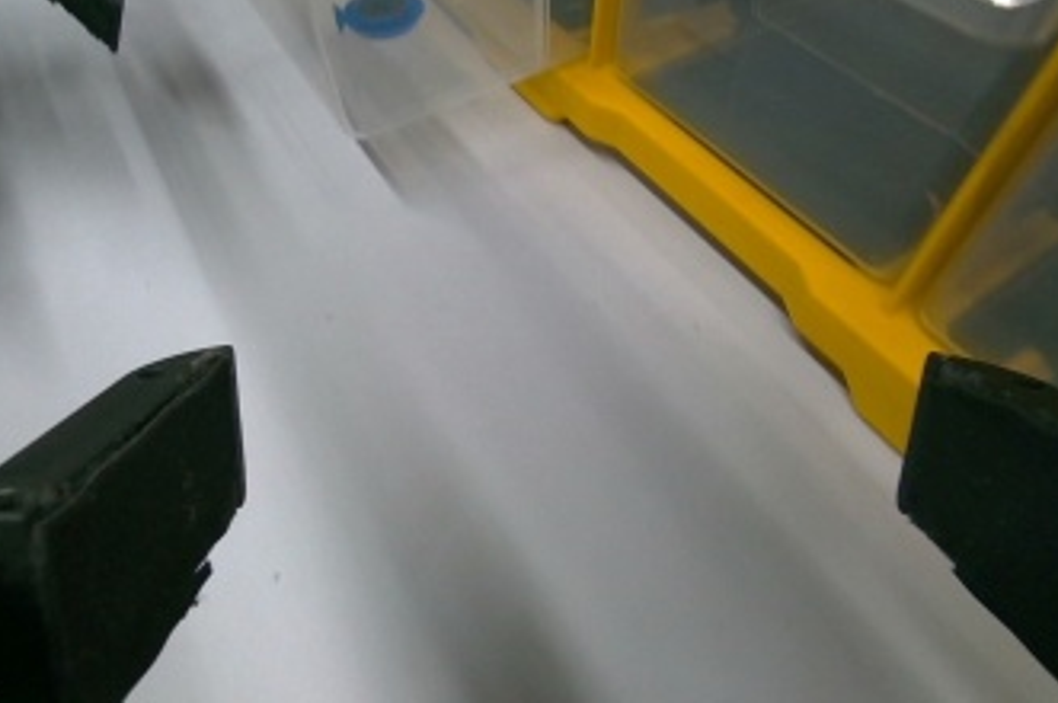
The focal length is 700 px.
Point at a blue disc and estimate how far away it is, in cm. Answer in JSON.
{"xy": [381, 14], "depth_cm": 18.7}
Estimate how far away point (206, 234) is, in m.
0.221
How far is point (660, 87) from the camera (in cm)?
21.4
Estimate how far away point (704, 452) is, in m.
0.174
